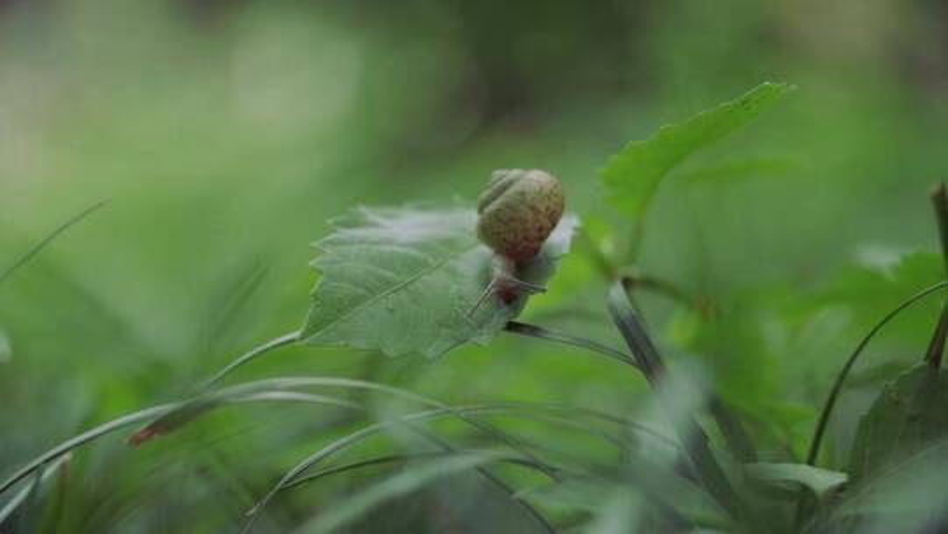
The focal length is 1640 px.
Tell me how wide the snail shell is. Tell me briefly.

Approximately 12 mm.

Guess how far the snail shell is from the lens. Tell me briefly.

Maybe 248 mm.

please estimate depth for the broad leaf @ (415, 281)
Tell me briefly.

Roughly 246 mm from the viewpoint.

